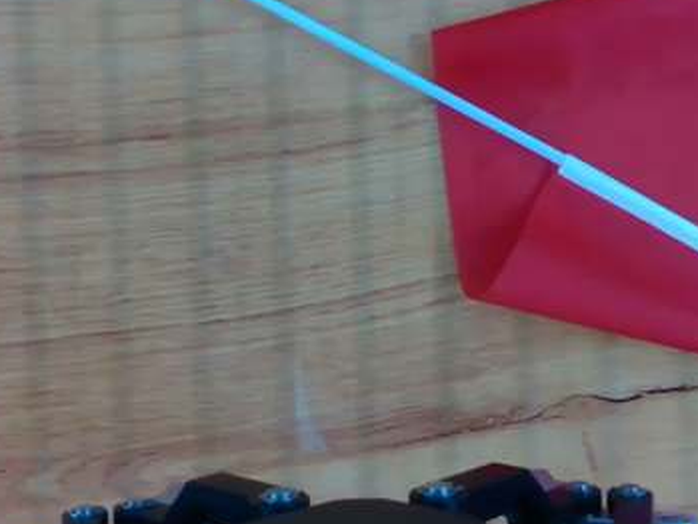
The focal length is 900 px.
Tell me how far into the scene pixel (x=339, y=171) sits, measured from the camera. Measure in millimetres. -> approx. 443 millimeters
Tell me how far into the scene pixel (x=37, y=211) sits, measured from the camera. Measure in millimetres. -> approx. 444 millimeters
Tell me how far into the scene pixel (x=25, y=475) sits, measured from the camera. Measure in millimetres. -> approx. 449 millimeters
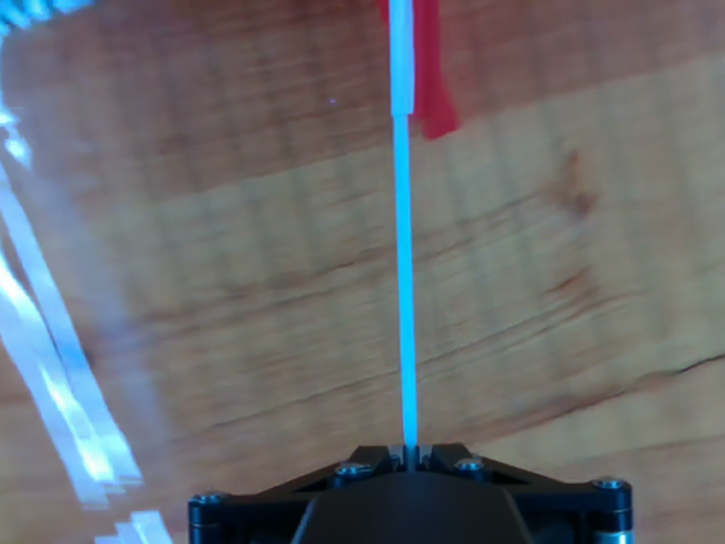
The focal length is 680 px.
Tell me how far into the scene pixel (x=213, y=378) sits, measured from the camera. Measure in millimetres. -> approx. 522 millimeters
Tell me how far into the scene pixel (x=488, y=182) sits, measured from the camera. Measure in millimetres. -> approx. 503 millimeters
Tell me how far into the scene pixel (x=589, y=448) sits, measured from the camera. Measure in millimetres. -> approx. 508 millimeters
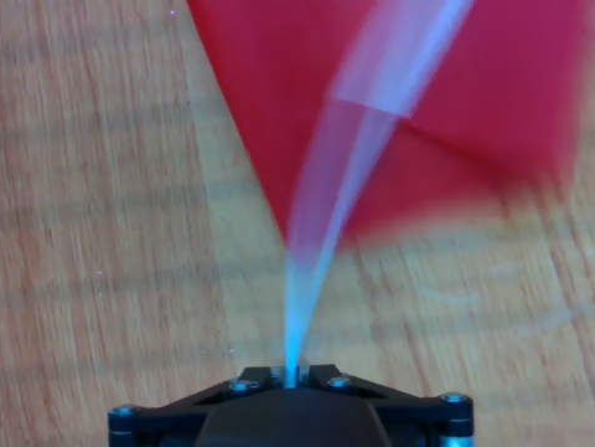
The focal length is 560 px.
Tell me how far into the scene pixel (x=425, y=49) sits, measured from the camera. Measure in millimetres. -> approx. 257 millimeters
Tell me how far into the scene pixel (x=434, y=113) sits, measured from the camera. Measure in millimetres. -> approx. 259 millimeters
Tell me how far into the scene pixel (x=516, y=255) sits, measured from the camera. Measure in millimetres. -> approx. 264 millimeters
